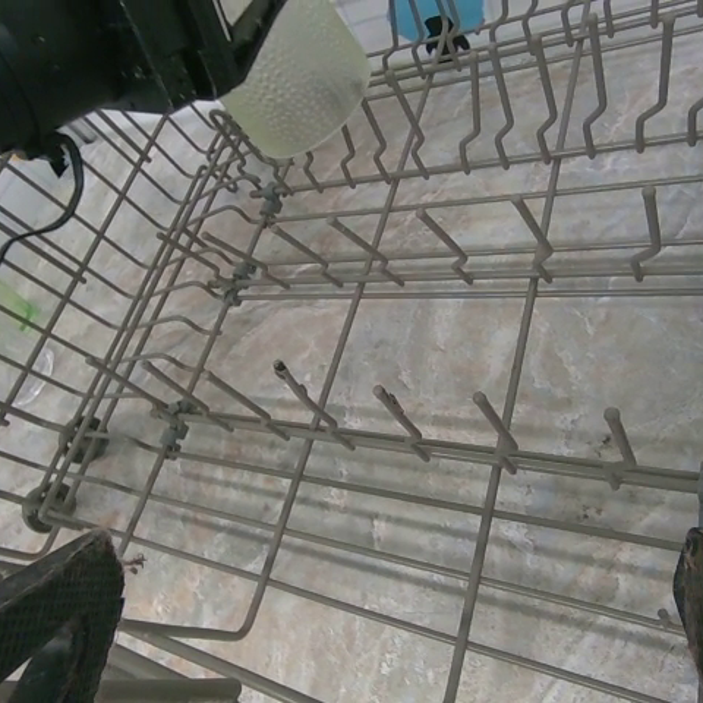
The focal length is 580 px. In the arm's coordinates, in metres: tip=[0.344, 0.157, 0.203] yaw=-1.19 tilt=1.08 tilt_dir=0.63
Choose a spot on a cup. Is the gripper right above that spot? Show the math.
Cup: at (299, 75)
Going straight down, the gripper lands at: (588, 656)
Gap right in the picture ≈ -0.070 m
Gap up in the picture ≈ 0.246 m
Picture right, in the arm's axes = (cos(yaw), sin(yaw)) = (cos(-1.19), sin(-1.19)) = (0.372, -0.928)
Picture up, in the arm's axes = (-sin(yaw), cos(yaw)) = (0.928, 0.372)
Move = gap right × picture right + gap up × picture up = -0.070 × (0.372, -0.928) + 0.246 × (0.928, 0.372) = (0.202, 0.156) m
Goal = tip + move = (0.344, 0.157) + (0.202, 0.156) = (0.546, 0.313) m
Distance to move = √(0.202² + 0.156²) = 0.255 m
Lined up (within 0.02 m)? 0.255 ≥ 0.02, so no
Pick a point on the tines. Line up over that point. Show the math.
Tines: at (495, 428)
Going straight down, the gripper lands at: (588, 656)
Gap right in the picture ≈ -0.024 m
Gap up in the picture ≈ 0.101 m
Picture right, in the arm's axes = (cos(yaw), sin(yaw)) = (cos(-1.19), sin(-1.19)) = (0.372, -0.928)
Picture up, in the arm's axes = (-sin(yaw), cos(yaw)) = (0.928, 0.372)
Move = gap right × picture right + gap up × picture up = -0.024 × (0.372, -0.928) + 0.101 × (0.928, 0.372) = (0.085, 0.060) m
Goal = tip + move = (0.344, 0.157) + (0.085, 0.060) = (0.429, 0.217) m
Distance to move = √(0.085² + 0.060²) = 0.104 m
Lined up to begin with (within 0.02 m)? 0.104 ≥ 0.02, so no
